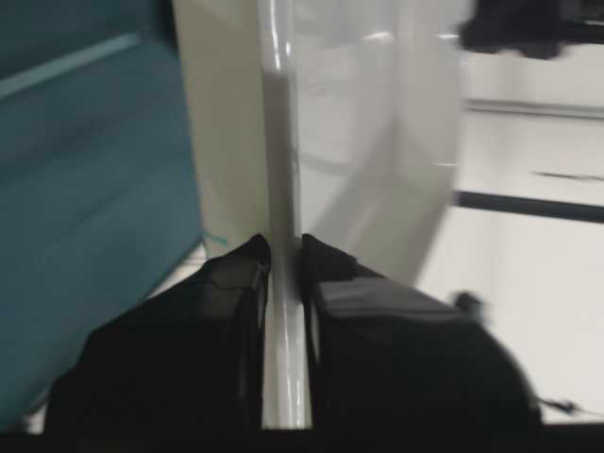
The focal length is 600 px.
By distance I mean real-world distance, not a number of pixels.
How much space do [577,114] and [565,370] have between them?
68.3cm

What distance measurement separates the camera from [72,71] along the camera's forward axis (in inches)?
22.69

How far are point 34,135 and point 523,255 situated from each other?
1326 mm

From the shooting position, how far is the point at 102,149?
2.073 ft

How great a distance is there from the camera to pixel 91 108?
0.607m

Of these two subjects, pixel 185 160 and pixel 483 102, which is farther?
pixel 483 102

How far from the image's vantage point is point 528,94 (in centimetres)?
138.9

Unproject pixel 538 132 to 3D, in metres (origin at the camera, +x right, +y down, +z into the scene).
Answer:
(0.579, -0.211, 1.398)

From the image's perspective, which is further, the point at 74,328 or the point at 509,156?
the point at 509,156

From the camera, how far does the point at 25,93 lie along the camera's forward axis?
0.525 m

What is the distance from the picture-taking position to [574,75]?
134.4 centimetres

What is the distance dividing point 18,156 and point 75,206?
0.091 meters

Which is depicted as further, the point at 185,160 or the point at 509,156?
the point at 509,156

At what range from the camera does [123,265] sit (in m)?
0.690

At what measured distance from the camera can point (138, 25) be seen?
66.6 cm

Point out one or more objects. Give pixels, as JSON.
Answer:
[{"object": "case", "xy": [359, 142]}]

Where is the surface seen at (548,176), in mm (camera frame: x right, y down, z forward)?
(611, -109, 1416)
